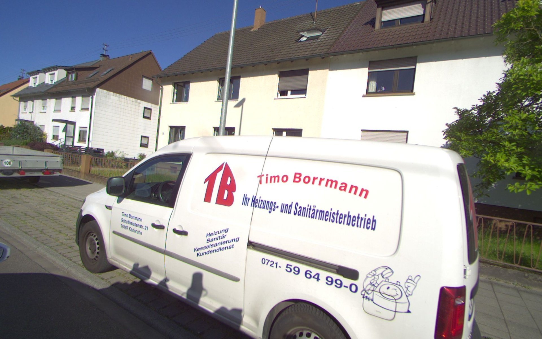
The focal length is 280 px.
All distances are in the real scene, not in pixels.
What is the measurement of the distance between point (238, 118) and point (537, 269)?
12.8 metres

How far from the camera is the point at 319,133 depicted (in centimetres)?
1229

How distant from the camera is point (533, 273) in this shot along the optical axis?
4.21 meters

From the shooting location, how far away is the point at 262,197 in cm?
217

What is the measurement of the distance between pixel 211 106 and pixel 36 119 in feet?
85.9

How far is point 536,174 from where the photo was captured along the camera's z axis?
15.4 feet

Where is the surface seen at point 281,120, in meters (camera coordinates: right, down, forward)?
(0.42, -2.62, 13.39)

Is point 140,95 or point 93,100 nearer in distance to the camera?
point 93,100

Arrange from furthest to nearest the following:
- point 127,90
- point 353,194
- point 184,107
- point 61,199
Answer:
point 127,90 > point 184,107 > point 61,199 > point 353,194

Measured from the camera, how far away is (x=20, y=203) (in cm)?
675

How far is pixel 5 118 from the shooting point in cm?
4037

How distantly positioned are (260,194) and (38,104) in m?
38.2

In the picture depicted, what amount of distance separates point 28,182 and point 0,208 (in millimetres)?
4126

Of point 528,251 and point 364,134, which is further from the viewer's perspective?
point 364,134

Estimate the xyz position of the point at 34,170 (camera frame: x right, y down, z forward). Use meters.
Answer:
(-6.95, -0.19, 8.15)

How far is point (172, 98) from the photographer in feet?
58.9

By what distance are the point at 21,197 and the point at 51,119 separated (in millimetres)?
26598

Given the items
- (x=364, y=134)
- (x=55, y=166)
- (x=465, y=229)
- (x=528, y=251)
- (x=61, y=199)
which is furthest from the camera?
(x=364, y=134)

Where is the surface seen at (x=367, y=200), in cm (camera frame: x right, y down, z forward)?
(61, 14, 179)

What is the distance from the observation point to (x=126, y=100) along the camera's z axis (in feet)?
83.1

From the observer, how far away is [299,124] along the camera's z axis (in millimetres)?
12840

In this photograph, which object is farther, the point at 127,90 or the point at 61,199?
the point at 127,90

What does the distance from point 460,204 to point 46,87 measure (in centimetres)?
3831
